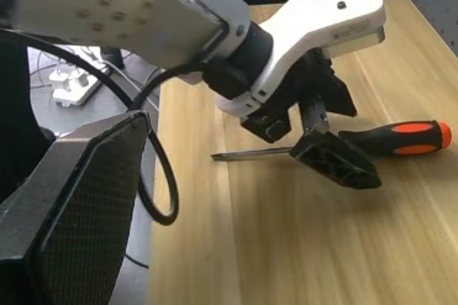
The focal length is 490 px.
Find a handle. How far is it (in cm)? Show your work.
Pixel: (408, 138)
Edge pixels: (395, 124), (395, 154)
Apparent size = 154 - 124 = 30 px
Real size ≈ 2.2 cm
Depth = focal length × real size / apparent size = 490 × 2.2 / 30 = 35.9 cm
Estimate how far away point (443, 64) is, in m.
0.465
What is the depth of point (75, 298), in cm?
7.0
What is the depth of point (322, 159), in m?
0.311
